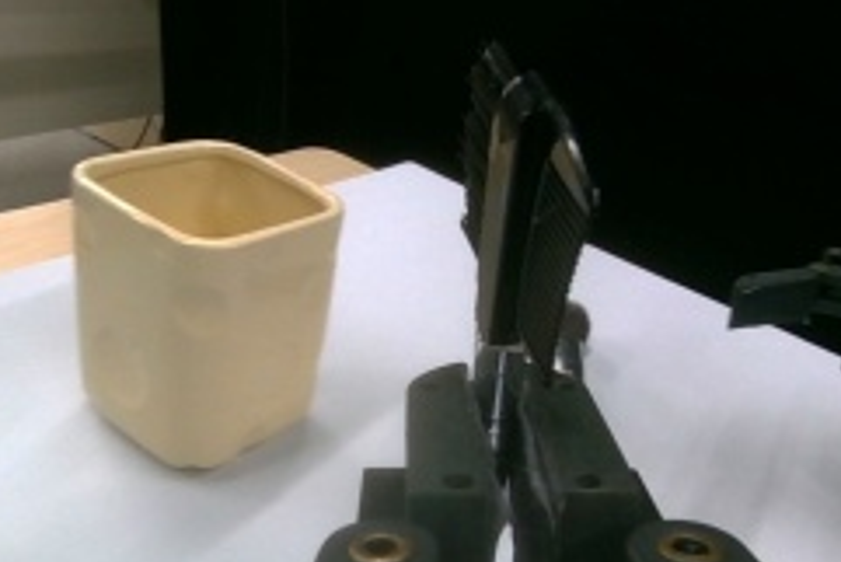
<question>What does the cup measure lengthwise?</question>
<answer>0.137 m</answer>
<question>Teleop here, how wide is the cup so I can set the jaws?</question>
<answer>0.096 m</answer>
